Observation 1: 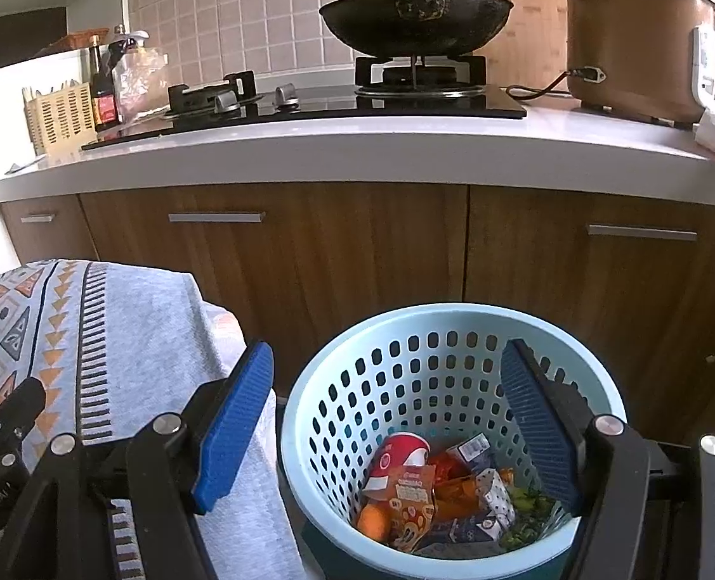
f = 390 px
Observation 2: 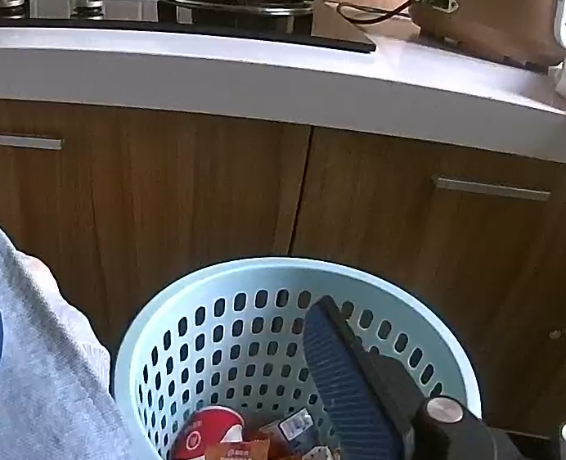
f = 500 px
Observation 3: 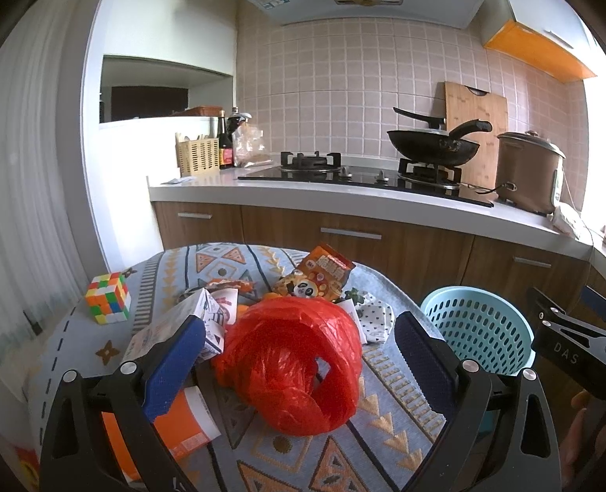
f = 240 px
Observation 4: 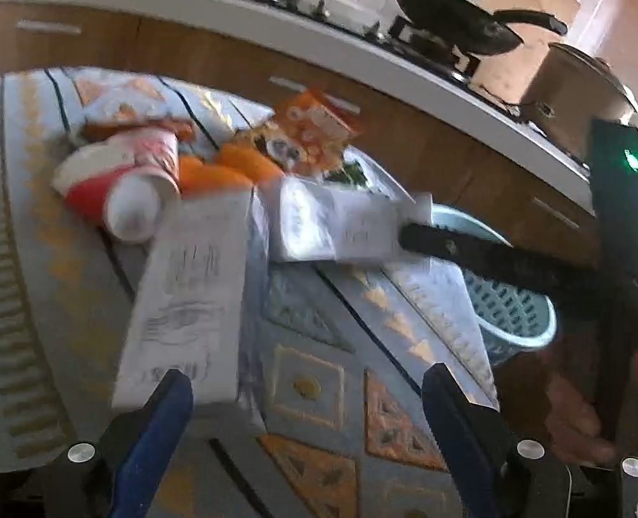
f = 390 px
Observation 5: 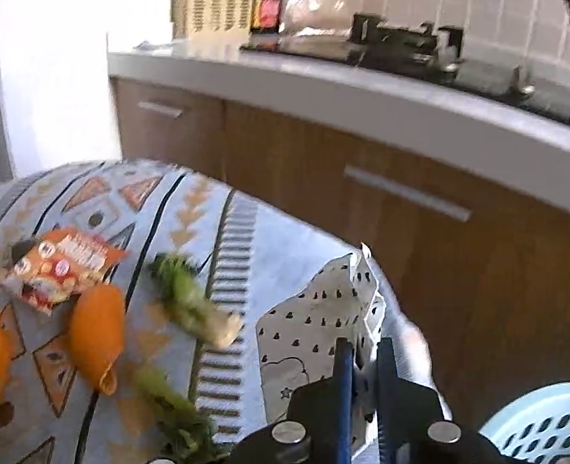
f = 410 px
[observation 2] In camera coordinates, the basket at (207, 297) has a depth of 0.427m.
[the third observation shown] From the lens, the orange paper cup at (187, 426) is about 0.133m away.
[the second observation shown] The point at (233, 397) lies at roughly 0.512m from the camera.
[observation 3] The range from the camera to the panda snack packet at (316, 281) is 0.335m.
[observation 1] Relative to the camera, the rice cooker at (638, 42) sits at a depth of 0.346m.
